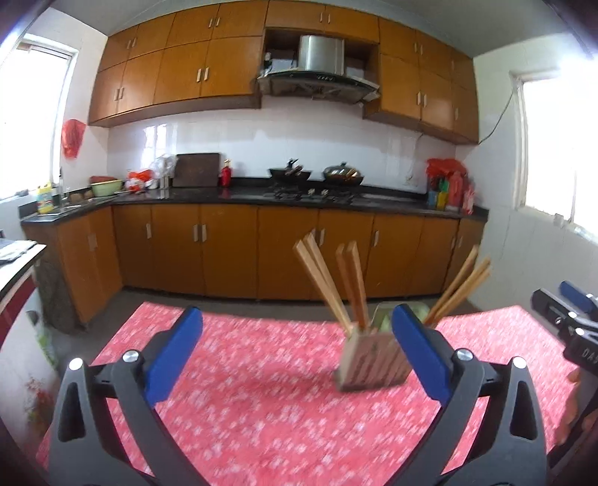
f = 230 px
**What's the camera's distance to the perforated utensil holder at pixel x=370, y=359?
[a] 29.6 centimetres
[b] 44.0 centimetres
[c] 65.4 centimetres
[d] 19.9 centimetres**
[a] 29.6 centimetres

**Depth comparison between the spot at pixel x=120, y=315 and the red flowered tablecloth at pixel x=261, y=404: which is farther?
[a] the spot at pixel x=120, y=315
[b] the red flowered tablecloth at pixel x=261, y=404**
[a] the spot at pixel x=120, y=315

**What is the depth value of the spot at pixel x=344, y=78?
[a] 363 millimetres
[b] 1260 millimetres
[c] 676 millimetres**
[b] 1260 millimetres

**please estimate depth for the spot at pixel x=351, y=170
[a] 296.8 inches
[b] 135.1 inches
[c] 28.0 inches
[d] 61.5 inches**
[d] 61.5 inches

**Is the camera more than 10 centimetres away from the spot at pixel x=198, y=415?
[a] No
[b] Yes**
[b] Yes

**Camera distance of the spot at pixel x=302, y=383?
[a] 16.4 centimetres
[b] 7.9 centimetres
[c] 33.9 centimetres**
[c] 33.9 centimetres

